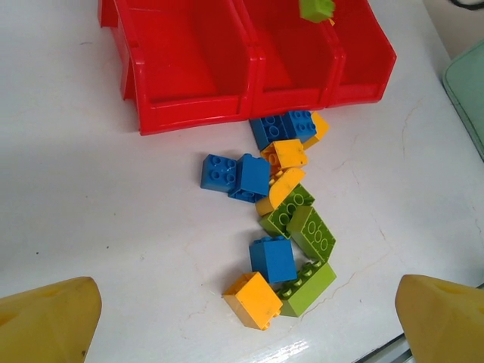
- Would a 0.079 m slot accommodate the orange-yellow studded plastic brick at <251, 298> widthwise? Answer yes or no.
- yes
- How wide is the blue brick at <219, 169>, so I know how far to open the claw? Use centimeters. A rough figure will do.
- 3 cm
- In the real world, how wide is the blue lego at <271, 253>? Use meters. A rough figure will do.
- 0.04 m
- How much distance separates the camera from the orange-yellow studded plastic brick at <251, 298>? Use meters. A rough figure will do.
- 0.26 m
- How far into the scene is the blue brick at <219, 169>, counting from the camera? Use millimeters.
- 300 mm
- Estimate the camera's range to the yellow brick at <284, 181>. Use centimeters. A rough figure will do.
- 32 cm
